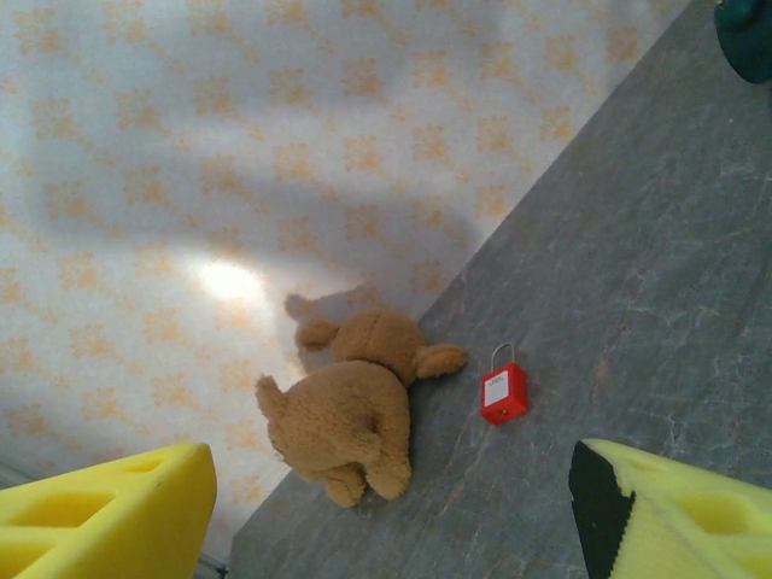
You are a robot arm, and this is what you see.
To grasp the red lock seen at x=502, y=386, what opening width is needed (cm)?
4.1

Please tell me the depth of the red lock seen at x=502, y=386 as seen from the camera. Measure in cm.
42.9

